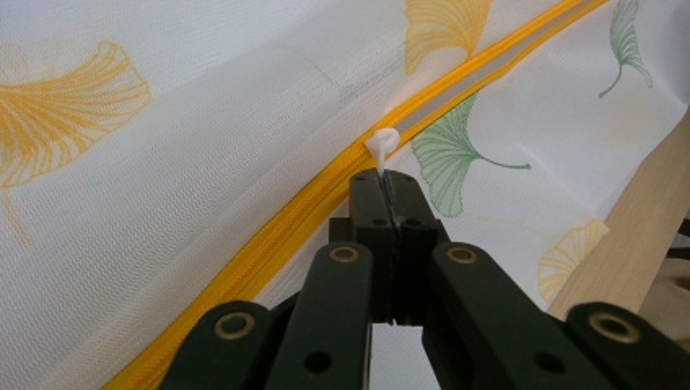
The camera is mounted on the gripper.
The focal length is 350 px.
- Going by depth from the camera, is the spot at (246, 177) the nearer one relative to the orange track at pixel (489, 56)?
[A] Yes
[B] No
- [A]
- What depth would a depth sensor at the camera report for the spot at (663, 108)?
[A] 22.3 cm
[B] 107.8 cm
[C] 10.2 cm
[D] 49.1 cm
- [A]
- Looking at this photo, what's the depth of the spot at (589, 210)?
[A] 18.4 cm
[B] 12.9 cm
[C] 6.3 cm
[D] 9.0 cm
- [A]
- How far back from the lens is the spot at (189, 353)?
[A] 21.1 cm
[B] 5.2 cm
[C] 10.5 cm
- [B]
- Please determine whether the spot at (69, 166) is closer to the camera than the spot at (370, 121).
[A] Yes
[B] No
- [A]
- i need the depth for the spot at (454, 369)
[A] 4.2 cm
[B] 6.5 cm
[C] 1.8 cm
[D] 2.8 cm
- [B]
